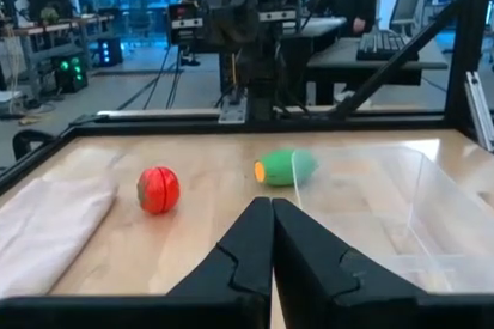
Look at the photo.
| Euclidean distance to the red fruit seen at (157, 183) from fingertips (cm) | 35 |
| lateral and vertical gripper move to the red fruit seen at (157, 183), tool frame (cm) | 10 to the left and 13 down |
